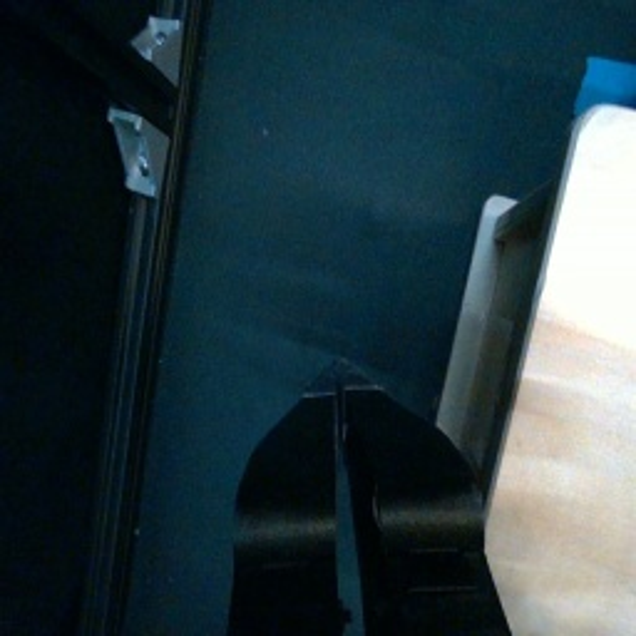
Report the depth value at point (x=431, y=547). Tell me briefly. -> I'd estimate 7 cm.
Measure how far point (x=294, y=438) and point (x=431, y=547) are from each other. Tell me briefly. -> 3 cm
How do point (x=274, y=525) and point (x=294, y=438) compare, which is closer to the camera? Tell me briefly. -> Pretty sure it's point (x=274, y=525).
